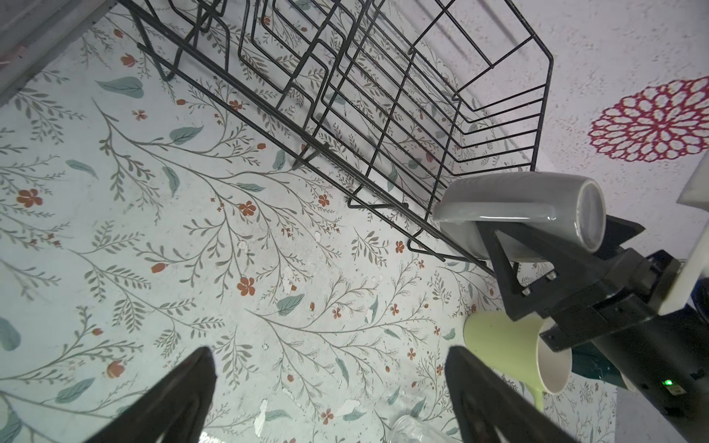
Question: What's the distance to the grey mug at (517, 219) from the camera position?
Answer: About 18.9 centimeters.

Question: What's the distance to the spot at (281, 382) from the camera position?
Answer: About 26.0 centimeters.

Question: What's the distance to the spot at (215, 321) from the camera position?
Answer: About 24.0 centimeters.

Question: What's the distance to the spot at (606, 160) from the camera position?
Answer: About 50.5 centimeters.

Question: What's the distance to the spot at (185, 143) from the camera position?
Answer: About 24.7 centimeters.

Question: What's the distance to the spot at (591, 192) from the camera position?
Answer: About 18.1 centimeters.

